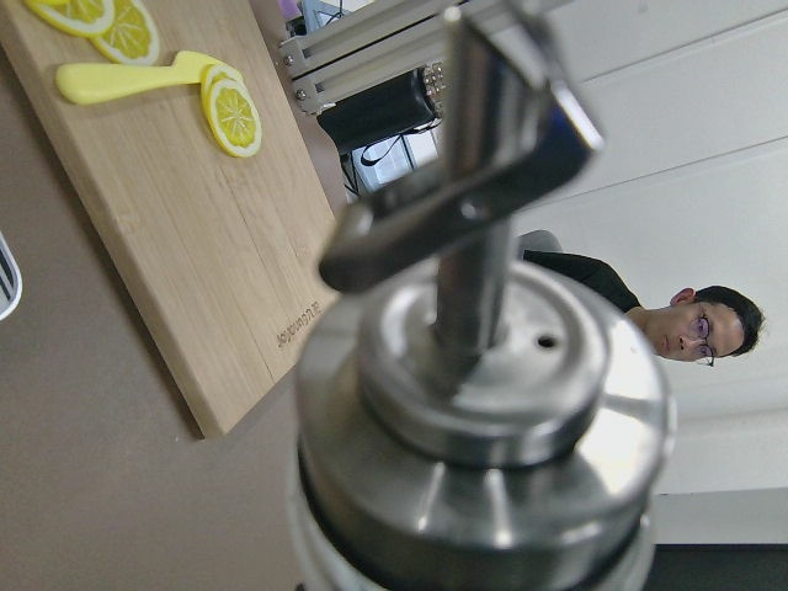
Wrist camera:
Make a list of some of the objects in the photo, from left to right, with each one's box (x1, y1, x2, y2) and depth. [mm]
1. wooden cutting board: [0, 0, 334, 436], 389 mm
2. white plastic object: [0, 233, 22, 320], 259 mm
3. yellow knife: [55, 50, 227, 105], 309 mm
4. lemon slice: [90, 0, 160, 65], 356 mm
5. lemon slice: [201, 64, 243, 115], 409 mm
6. lemon slice: [206, 78, 262, 158], 420 mm
7. black cylinder: [318, 68, 436, 154], 672 mm

